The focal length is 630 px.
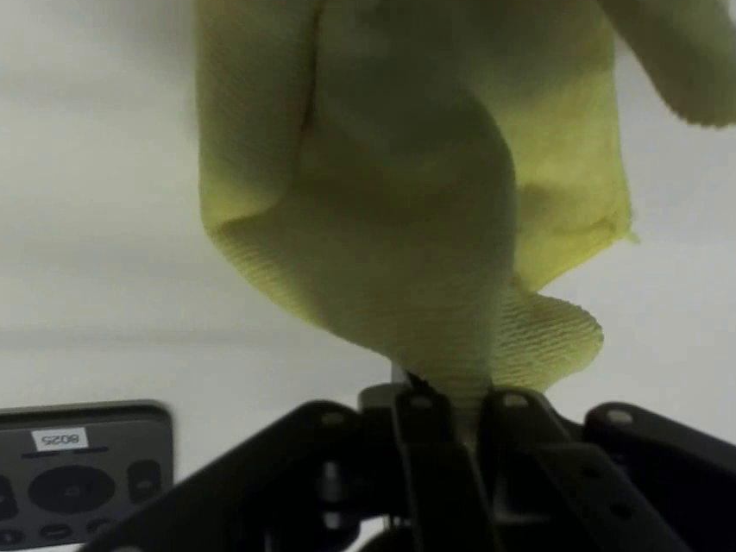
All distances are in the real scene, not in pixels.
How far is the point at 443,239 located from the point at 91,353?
0.15 m

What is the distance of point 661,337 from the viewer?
1.039 ft

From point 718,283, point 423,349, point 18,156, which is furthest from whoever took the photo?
point 718,283

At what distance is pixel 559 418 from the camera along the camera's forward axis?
0.424 feet

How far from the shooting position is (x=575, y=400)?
0.33 meters

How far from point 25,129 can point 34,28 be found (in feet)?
0.10

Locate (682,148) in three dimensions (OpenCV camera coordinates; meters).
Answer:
(0.115, -0.047, 0.244)

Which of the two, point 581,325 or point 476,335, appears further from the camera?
point 581,325

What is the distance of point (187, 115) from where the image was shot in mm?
184

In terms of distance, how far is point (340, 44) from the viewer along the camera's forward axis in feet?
0.52

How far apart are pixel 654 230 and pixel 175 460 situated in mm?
229

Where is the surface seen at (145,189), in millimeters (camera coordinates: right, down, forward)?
(-70, -27, 195)

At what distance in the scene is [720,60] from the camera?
0.514 feet

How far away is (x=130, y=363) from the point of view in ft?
0.79

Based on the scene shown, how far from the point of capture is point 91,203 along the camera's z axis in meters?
0.19

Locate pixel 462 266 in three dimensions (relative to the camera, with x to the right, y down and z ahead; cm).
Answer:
(2.2, -0.2, 15.5)

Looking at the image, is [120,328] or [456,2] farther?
[120,328]

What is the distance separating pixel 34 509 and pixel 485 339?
0.23 m

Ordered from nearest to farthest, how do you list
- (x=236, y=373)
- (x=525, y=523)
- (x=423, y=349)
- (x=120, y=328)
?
(x=525, y=523), (x=423, y=349), (x=120, y=328), (x=236, y=373)

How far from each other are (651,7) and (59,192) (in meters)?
0.17

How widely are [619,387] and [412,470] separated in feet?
0.88

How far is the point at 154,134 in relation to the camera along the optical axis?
0.608ft
